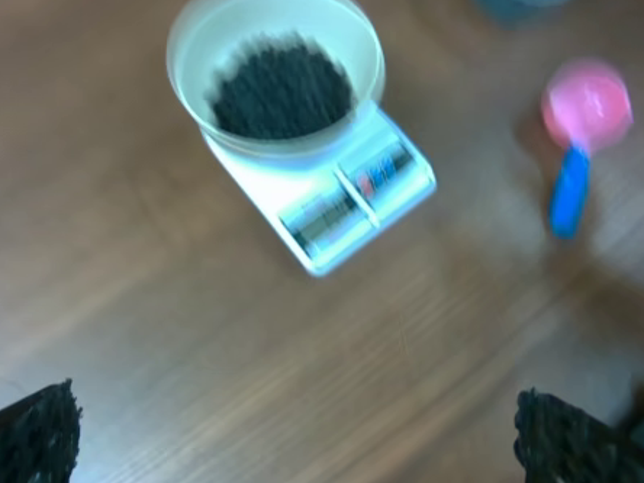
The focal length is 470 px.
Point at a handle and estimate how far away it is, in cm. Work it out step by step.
Location: (572, 186)
Endpoints: (558, 237), (581, 150)
Size in pixels = sqrt((581 - 558)**2 + (237 - 150)**2) = 90 px
True size ~ 8.5 cm
Depth = focal length * true size / size in pixels = 470 * 8.5 / 90 = 44.4 cm
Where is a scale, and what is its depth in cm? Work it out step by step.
Location: (329, 202)
Endpoints: (259, 209), (384, 112)
Size in pixels = sqrt((384 - 259)**2 + (209 - 112)**2) = 158 px
True size ~ 15.2 cm
Depth = focal length * true size / size in pixels = 470 * 15.2 / 158 = 45.2 cm
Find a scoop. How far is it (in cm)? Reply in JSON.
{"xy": [585, 106], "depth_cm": 46.0}
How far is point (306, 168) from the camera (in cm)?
42.6
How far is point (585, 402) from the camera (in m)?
0.40
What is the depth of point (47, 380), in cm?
38.9
